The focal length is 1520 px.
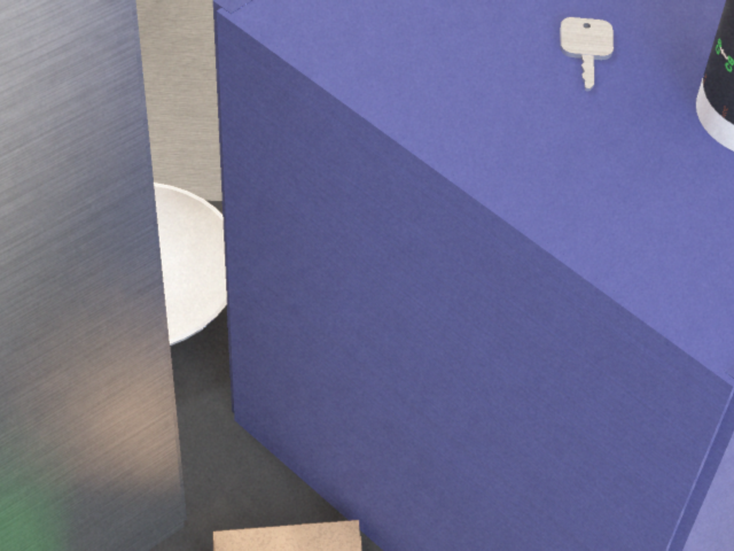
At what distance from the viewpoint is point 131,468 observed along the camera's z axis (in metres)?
0.893

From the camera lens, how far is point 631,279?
656 mm

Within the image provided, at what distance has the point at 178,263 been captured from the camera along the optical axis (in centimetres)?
111.7

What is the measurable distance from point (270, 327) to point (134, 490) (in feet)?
0.415

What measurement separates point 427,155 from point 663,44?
0.144 meters

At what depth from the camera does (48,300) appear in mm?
734

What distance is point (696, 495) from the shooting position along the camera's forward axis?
0.694 meters

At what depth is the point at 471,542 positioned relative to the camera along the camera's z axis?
0.883 m

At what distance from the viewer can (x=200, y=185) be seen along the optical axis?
7.006 ft

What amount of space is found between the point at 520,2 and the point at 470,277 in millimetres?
147

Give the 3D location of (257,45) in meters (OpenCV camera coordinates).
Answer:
(-0.053, -0.112, 0.740)

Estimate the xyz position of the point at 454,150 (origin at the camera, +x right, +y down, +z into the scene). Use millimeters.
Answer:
(40, -57, 699)

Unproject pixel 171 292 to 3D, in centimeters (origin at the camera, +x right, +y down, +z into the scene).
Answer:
(-14.1, 1.2, 110.0)

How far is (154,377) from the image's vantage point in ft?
2.767

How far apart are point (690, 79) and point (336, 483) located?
0.376m

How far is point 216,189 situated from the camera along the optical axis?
2.131m
